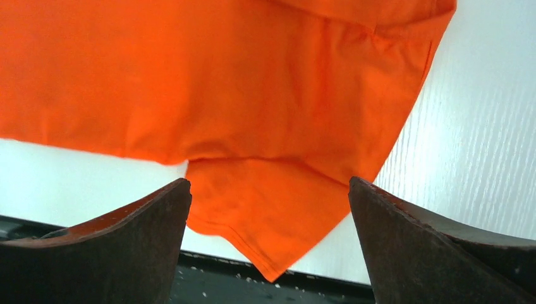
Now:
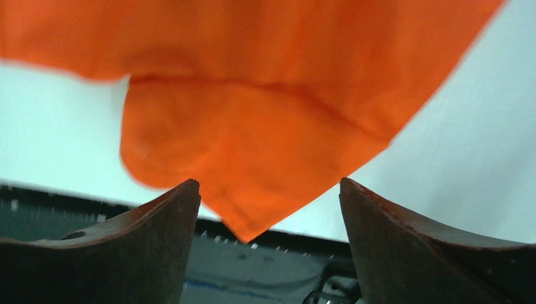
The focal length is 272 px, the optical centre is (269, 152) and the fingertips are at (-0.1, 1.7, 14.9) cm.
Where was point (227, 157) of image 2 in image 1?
[251, 211]
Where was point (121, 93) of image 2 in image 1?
[183, 171]
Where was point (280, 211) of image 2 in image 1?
[294, 253]
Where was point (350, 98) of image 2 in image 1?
[327, 161]
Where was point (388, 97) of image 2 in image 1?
[352, 158]
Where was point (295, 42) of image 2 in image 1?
[287, 129]
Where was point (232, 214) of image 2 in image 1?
[258, 258]
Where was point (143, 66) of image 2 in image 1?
[196, 153]
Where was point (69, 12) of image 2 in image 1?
[158, 126]
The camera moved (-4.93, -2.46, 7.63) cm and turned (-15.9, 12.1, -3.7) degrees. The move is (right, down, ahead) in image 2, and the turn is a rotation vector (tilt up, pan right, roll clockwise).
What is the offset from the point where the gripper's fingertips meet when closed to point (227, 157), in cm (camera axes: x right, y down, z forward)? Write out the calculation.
In image 1: (251, 211)
Lens distortion: small
Corrected for the turn = (251, 211) rotated by (15.9, -12.1, 3.7) degrees = (191, 132)
Disparity in x = 191 - 227 = -36 px
Pixels from centre = 191 - 269 = -78 px
Depth = (focal length × move right - pixels from centre × move ahead) / disparity = (272 × (-4.93) - (-78) × 7.63) / (-36) = (-1340.96 - (-595.14)) / (-36) = -745.82 / (-36) = 20.7 cm
Right of the camera = (x - centre x) × depth / focal length = (227 - 269) × 20.7 / 272 = -3.2 cm
Down from the camera = (y - centre y) × depth / focal length = (157 - 152) × 20.7 / 272 = 0.4 cm
From the fingertips = (right, down, depth) - fingertips = (-3.2, 0.4, 20.7) - (-0.1, 1.7, 14.9) = (-3.1, -1.3, 5.8) cm
Would closing now pinch that exact spot? no
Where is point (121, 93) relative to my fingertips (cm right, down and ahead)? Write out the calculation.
In image 1: (183, 171)
Lens distortion: small
Corrected for the turn = (183, 171) rotated by (15.9, -12.1, 3.7) degrees = (112, 84)
Disparity in x = 112 - 121 = -9 px, too small to triangulate
Estimated depth ≈ 19.2 cm
Right of the camera = (x - centre x) × depth / focal length = (121 - 269) × 19.2 / 272 = -10.4 cm
Down from the camera = (y - centre y) × depth / focal length = (93 - 152) × 19.2 / 272 = -4.2 cm
From the fingertips = (right, down, depth) - fingertips = (-10.4, -4.2, 19.2) - (-0.1, 1.7, 14.9) = (-10.3, -5.9, 4.3) cm
Would closing now pinch that exact spot? no
